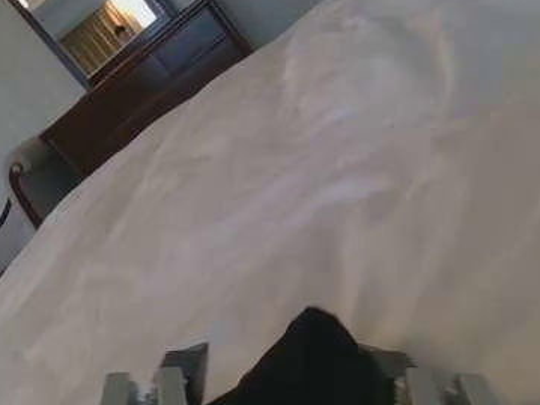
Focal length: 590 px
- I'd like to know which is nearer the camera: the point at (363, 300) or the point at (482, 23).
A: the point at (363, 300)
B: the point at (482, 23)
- A
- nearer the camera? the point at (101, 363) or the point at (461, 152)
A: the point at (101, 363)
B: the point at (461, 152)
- B
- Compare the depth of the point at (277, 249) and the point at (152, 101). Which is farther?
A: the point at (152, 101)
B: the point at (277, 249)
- A
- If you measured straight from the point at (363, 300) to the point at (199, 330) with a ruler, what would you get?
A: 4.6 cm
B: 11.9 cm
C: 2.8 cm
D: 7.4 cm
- B
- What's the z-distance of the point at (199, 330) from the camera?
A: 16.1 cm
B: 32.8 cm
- B
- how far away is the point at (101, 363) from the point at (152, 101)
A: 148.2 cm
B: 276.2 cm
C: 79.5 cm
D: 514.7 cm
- B
